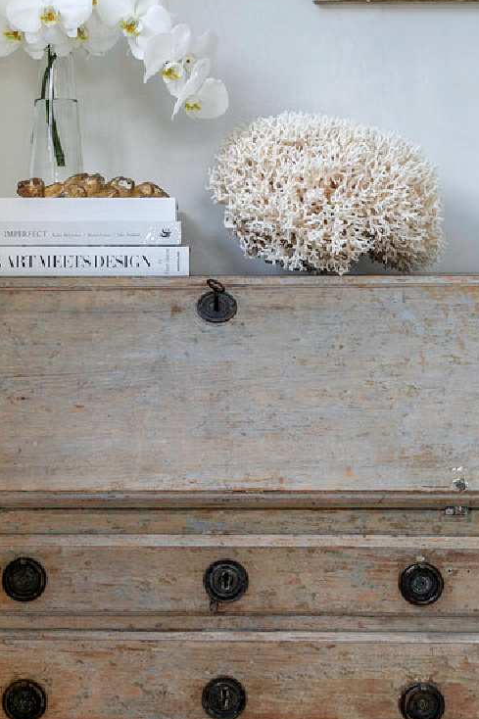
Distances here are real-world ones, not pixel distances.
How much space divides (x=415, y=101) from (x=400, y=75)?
55 millimetres

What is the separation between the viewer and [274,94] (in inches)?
85.1

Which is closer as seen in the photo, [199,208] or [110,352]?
[110,352]

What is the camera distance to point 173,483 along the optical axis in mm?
1569

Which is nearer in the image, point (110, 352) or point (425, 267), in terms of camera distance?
point (110, 352)

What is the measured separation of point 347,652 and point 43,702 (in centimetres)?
42

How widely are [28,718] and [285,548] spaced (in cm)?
42

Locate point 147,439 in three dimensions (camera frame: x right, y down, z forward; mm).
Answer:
(-130, 113, 1618)

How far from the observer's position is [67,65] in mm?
2115

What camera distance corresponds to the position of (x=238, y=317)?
5.66 feet

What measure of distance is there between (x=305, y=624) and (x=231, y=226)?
67 cm

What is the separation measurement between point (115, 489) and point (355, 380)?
38cm

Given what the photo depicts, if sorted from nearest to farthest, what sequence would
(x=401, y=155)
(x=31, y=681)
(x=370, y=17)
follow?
(x=31, y=681), (x=401, y=155), (x=370, y=17)

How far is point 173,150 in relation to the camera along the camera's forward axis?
2168mm

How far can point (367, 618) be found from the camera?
1578mm

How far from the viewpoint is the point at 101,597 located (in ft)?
5.15

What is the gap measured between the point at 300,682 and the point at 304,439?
337mm

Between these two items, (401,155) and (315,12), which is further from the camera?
(315,12)

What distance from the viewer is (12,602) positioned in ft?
5.15

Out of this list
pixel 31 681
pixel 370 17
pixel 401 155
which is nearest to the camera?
pixel 31 681

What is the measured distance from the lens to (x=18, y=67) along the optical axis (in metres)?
2.16

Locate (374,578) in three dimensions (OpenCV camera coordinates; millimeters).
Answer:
(186, 302, 1576)

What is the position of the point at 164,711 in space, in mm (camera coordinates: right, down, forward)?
(-104, 485, 1559)
